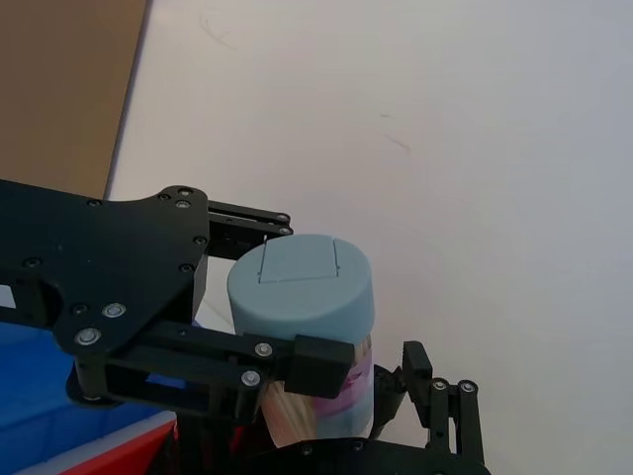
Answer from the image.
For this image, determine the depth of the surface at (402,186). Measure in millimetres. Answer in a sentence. From the viewpoint of this photo, the surface at (402,186) is 442 mm away.
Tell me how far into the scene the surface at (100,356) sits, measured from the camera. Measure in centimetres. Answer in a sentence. The surface at (100,356) is at a depth of 9.6 cm.
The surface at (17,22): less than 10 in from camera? no
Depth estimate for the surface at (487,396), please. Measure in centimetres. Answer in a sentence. From the viewpoint of this photo, the surface at (487,396) is 39.6 cm away.
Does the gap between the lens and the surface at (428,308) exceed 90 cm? no
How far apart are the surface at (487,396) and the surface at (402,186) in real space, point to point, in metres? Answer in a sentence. The vector from the surface at (487,396) to the surface at (402,186) has a length of 0.238 m.
